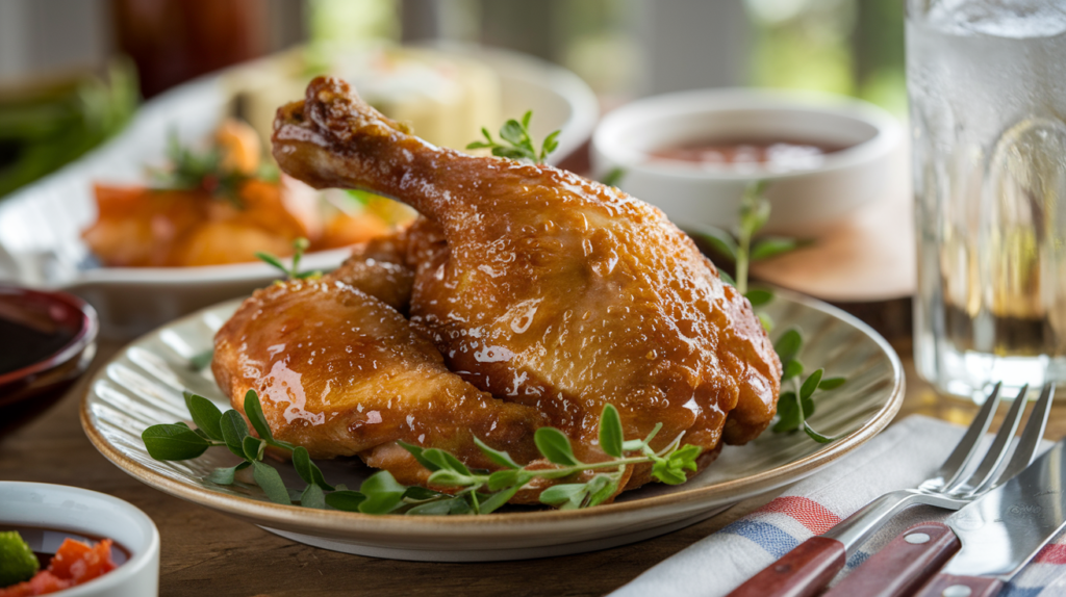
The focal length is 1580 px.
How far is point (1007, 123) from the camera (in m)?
0.489
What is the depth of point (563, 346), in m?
0.414
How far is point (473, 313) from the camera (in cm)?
43.0
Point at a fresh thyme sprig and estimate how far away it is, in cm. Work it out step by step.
Location: (439, 466)
Edge pixels: (149, 453), (686, 474)
Size in the image = sqrt((686 - 149)^2 + (474 - 453)^2) = 537 px
Actual size ≈ 13.5 cm
Distance from the camera = focal length * actual size / size in the image = 1580 * 13.5 / 537 = 39.7 cm
